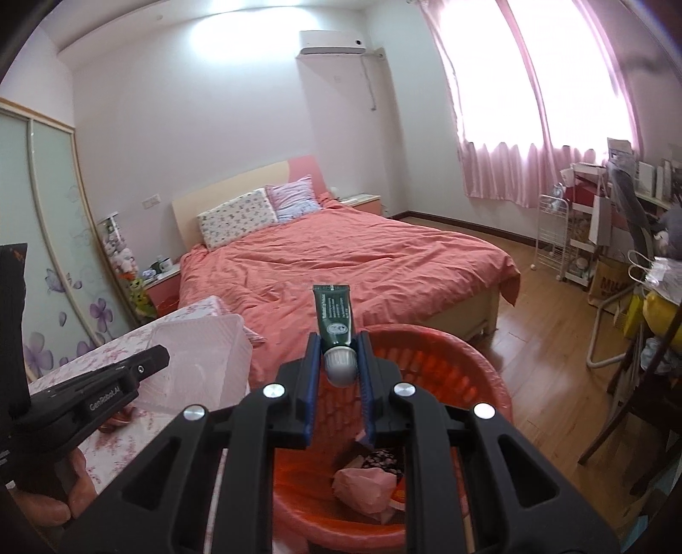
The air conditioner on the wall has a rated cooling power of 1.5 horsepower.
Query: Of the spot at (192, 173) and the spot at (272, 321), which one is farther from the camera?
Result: spot at (192, 173)
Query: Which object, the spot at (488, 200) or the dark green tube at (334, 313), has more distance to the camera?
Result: spot at (488, 200)
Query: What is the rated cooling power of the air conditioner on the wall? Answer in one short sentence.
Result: The air conditioner's rated cooling power is 1.5 horsepower.
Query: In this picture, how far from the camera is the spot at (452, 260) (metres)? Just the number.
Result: 0.98
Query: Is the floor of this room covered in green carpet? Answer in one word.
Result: No
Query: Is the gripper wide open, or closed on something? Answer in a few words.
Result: Closed on a tube.
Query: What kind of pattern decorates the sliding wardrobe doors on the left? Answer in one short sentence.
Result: The doors are decorated with purple flowers.
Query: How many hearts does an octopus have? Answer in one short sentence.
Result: An octopus has three hearts.
